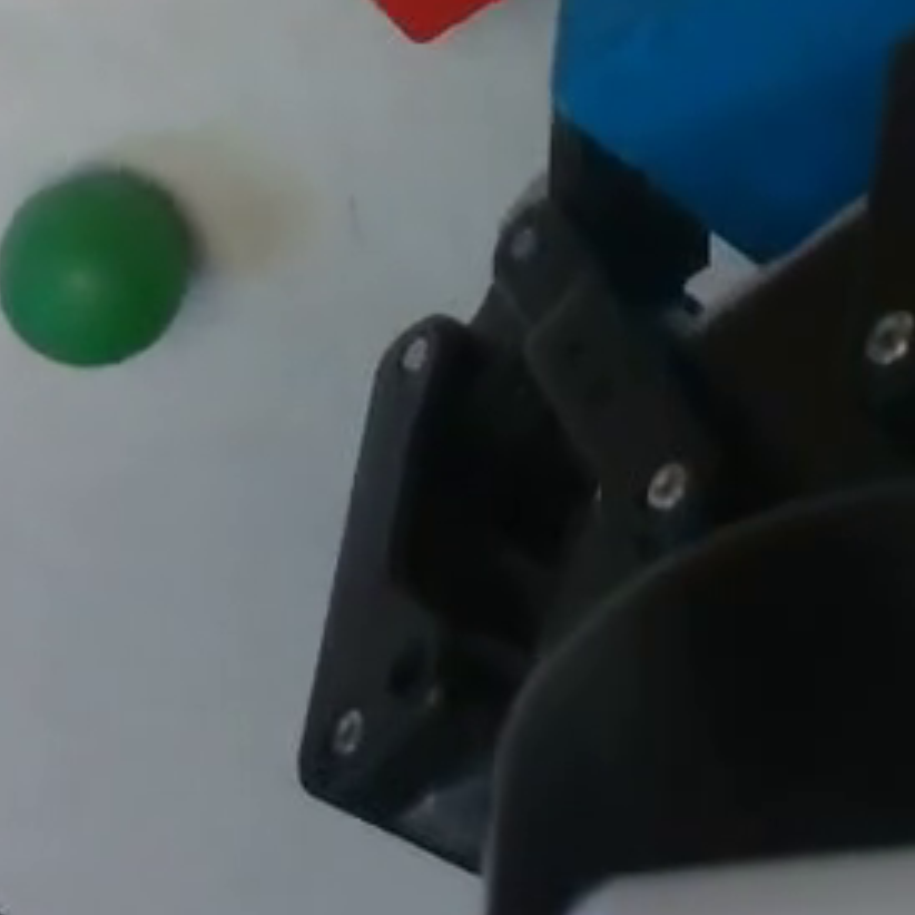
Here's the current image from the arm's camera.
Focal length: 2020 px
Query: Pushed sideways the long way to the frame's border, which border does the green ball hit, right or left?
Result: right
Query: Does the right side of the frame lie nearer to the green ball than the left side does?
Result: no
